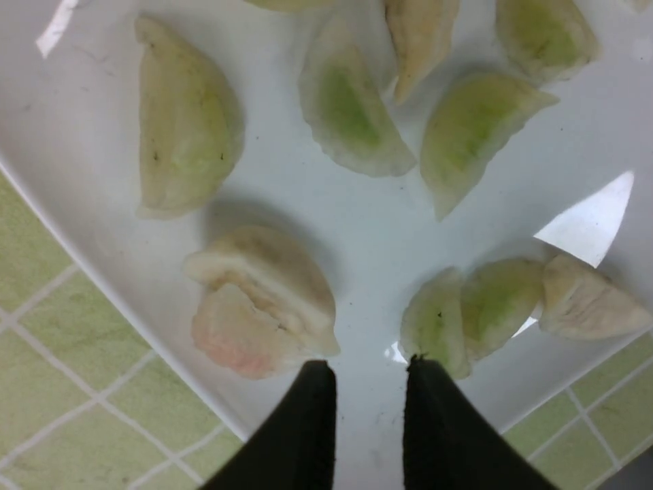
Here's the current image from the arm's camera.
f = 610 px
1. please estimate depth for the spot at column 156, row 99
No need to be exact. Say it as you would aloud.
eighteen centimetres
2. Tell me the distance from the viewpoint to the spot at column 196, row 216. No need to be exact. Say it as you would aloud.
twenty centimetres
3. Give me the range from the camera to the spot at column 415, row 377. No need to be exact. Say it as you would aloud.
eleven centimetres
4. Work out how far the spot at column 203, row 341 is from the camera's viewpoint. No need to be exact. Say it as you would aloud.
twenty centimetres
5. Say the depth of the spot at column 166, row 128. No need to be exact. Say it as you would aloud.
seventeen centimetres
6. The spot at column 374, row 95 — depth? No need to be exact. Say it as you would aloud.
nineteen centimetres
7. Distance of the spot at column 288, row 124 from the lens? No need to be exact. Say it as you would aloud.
twenty centimetres
